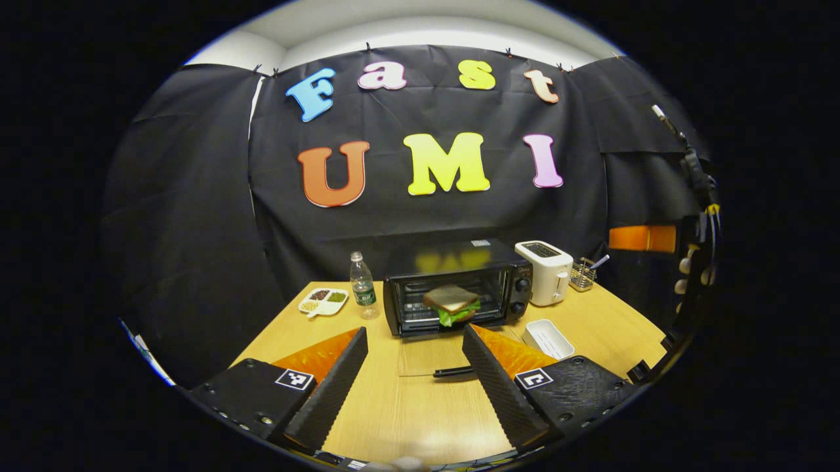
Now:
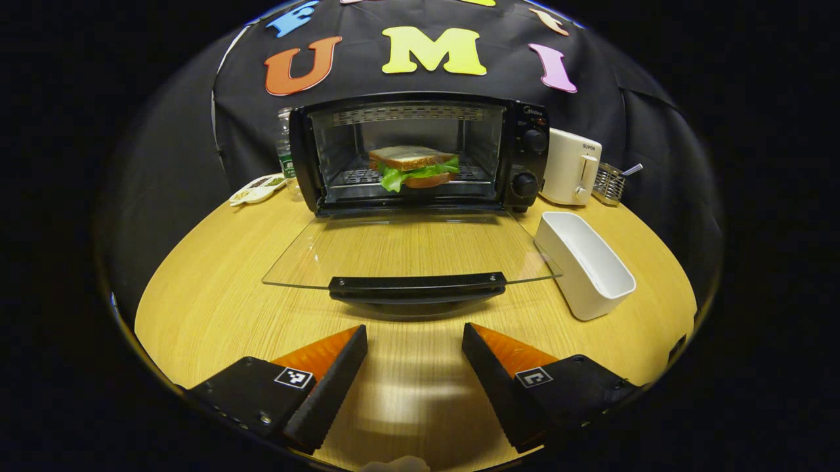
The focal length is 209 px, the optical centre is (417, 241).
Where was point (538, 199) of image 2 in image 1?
[528, 306]
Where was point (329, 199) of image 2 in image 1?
[405, 327]
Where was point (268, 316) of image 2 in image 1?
[390, 395]
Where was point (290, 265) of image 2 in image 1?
[390, 367]
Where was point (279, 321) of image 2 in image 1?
[399, 397]
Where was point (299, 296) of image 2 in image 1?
[406, 383]
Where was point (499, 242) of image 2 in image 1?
hidden
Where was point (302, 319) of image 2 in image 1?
[413, 394]
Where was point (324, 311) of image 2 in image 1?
[424, 388]
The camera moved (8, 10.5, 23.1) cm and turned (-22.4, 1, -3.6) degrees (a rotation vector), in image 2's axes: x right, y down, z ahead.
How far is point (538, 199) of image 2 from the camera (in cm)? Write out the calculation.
Match in image 1: (528, 306)
Lens distortion: too large to triangulate
Estimated depth ≈ 34.3 cm
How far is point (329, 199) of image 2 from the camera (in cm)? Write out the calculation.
Match in image 1: (405, 327)
Lens distortion: too large to triangulate
Estimated depth ≈ 28.8 cm
